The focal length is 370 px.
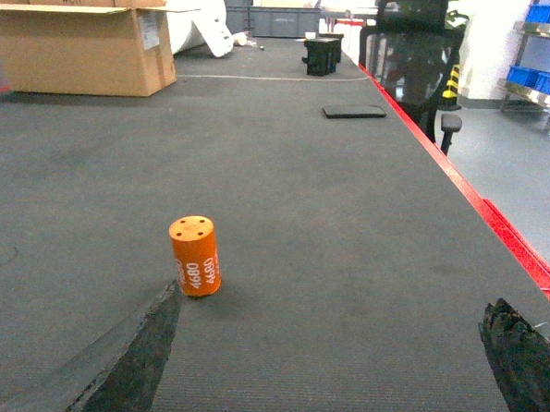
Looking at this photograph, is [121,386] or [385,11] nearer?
[121,386]

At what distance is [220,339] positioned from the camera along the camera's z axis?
35.8 cm

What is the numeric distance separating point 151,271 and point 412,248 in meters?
0.336

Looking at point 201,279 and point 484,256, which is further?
point 484,256

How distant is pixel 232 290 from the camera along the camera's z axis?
0.417m

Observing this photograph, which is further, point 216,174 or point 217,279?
point 216,174

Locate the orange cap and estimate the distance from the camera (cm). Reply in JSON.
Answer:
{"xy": [195, 256], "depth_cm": 37.4}

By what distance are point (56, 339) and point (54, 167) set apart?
0.463m

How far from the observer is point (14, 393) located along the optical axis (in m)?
0.311

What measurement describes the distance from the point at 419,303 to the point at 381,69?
175.6cm

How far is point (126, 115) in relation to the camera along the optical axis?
40.12 inches

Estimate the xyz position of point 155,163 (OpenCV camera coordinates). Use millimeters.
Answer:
(-232, -82, 736)

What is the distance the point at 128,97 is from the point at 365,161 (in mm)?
814

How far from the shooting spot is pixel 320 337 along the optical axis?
0.359 metres

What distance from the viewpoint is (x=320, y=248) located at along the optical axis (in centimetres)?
48.9

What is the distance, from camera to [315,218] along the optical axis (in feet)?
1.826

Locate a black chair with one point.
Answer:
[410,41]

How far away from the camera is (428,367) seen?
0.331 meters

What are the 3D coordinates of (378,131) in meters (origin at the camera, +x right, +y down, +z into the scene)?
(0.259, -0.186, 0.926)
